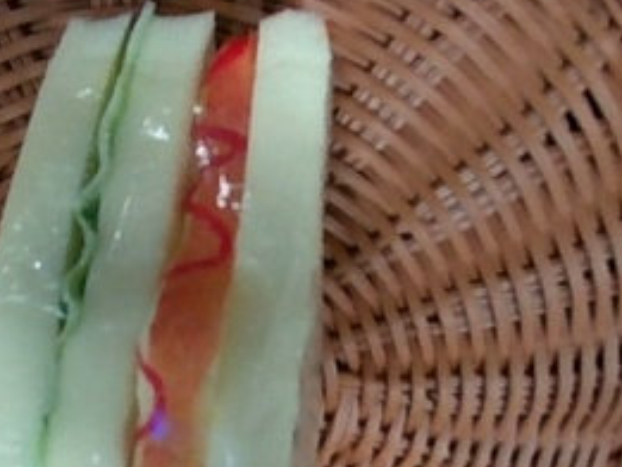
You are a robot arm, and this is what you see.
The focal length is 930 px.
pixel (413, 268) vs pixel (196, 456) depth delta = 2.3 inches
the basket near (565, 229) depth value = 7.3 inches
pixel (175, 198) distance from viewpoint = 5.6 inches
Distance (the basket near (565, 229), pixel (196, 456)) = 3.6 inches
